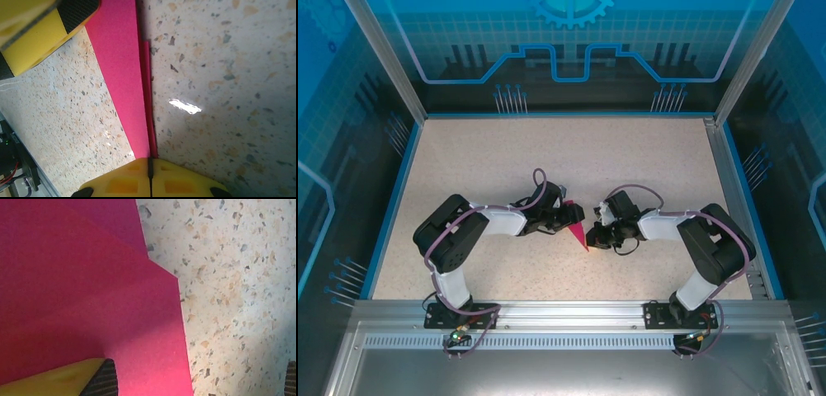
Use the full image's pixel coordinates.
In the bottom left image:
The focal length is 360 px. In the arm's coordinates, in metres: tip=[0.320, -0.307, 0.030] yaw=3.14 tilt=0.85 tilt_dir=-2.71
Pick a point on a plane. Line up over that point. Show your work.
Plane: pixel (20, 255)
Spot straight below the gripper: (156, 354)
Error right in the image ≈ -0.036 m
Error up in the image ≈ 0.035 m
Image right, in the arm's axes = (cos(yaw), sin(yaw)) = (cos(3.14), sin(3.14)) = (-1.000, 0.002)
Image up, in the arm's axes = (-sin(yaw), cos(yaw)) = (-0.002, -1.000)
Move = error right × image right + error up × image up = -0.036 × (-1.000, 0.002) + 0.035 × (-0.002, -1.000) = (0.036, -0.035) m
Target = tip + move = (0.320, -0.307) + (0.036, -0.035) = (0.356, -0.342) m
Length of the move = √(0.036² + (-0.035)²) = 0.050 m
Lined up already (within 0.02 m)? 0.050 ≥ 0.02, so no
